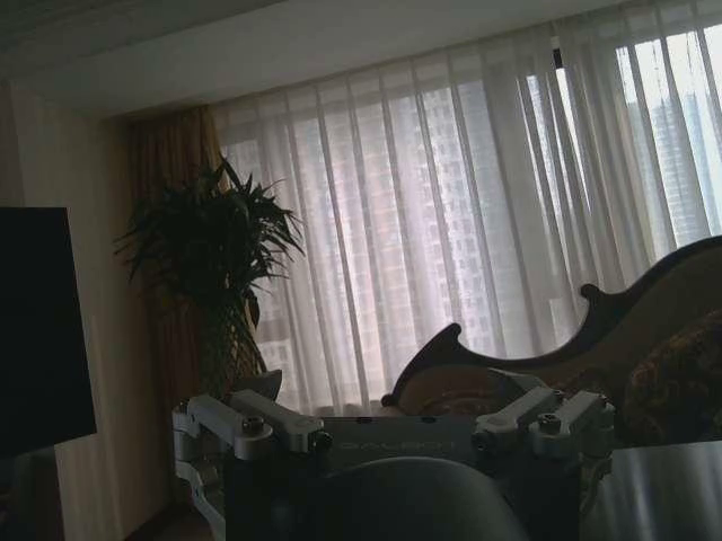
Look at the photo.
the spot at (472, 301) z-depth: 2.4 m
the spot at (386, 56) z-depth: 2.3 m
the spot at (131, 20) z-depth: 1.8 m
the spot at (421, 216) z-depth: 2.4 m
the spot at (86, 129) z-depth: 2.3 m
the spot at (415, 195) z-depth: 2.4 m
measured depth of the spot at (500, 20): 2.1 m
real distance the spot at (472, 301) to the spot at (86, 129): 2.2 m
